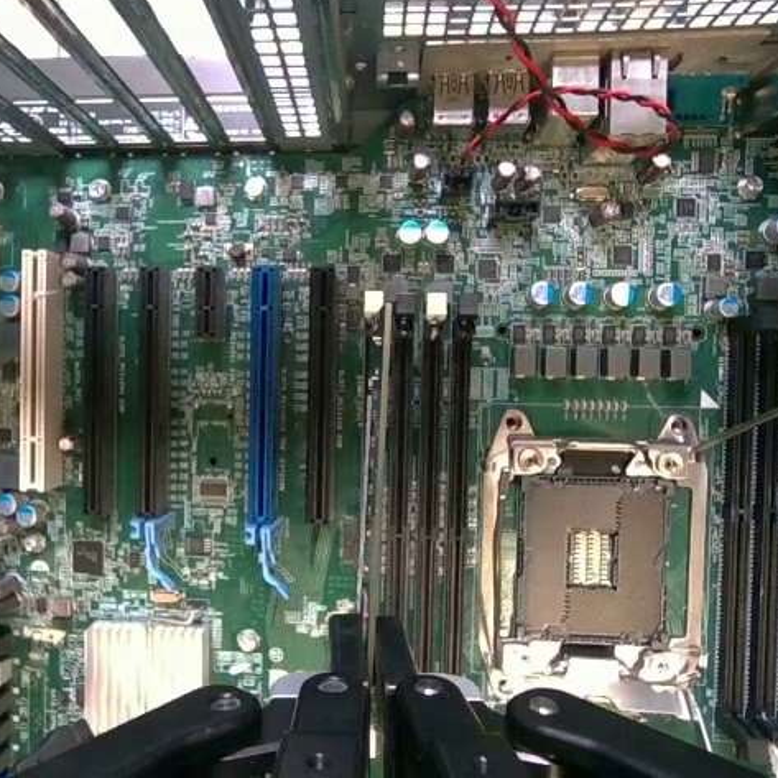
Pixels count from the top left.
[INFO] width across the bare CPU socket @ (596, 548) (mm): 48
